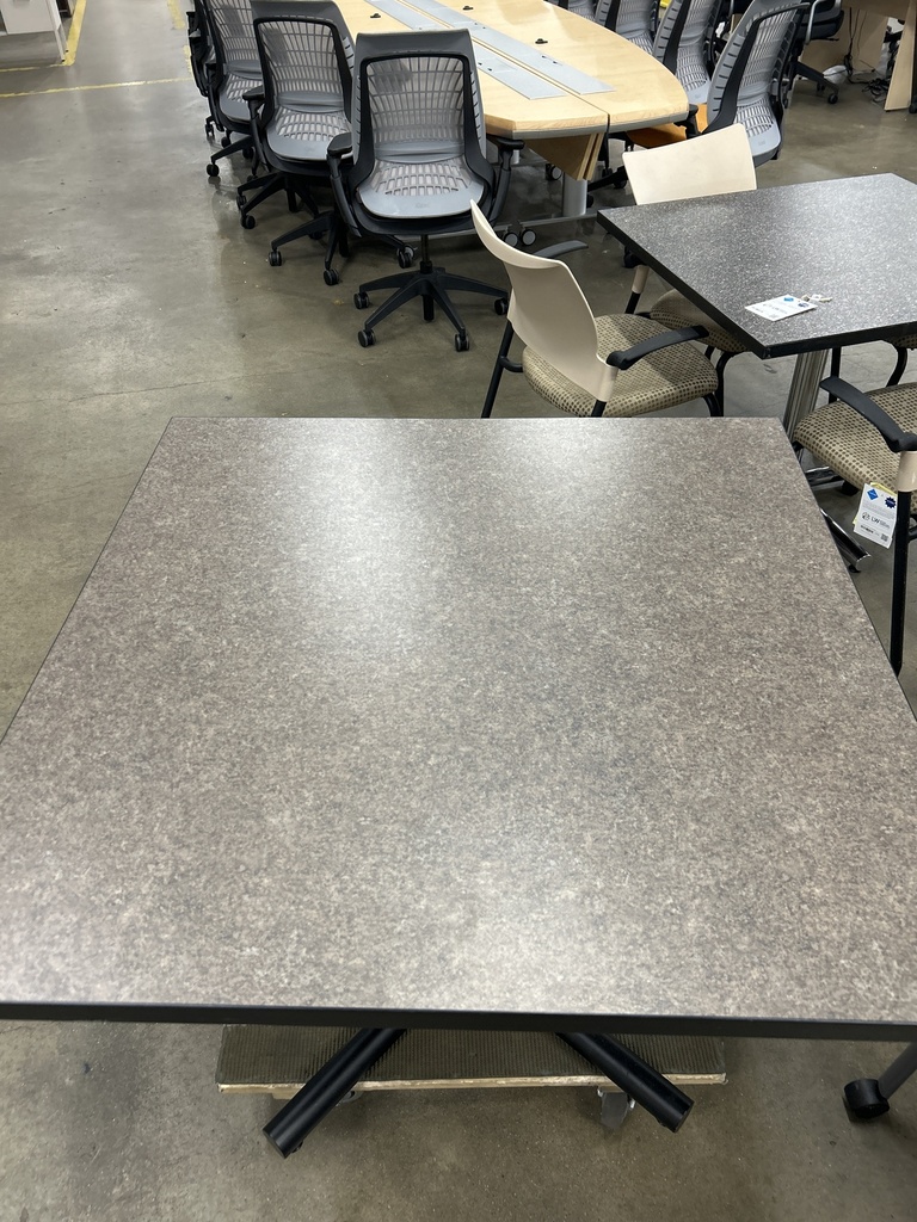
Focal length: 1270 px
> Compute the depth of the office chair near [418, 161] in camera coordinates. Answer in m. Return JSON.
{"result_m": 4.018}
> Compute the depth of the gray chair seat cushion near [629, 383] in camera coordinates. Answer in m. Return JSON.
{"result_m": 3.110}
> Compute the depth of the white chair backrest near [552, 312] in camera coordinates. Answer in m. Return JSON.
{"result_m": 2.915}
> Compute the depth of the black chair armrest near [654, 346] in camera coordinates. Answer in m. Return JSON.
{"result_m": 2.886}
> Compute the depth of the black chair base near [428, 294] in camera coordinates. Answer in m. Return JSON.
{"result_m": 4.401}
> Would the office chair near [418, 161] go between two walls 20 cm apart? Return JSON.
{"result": false}
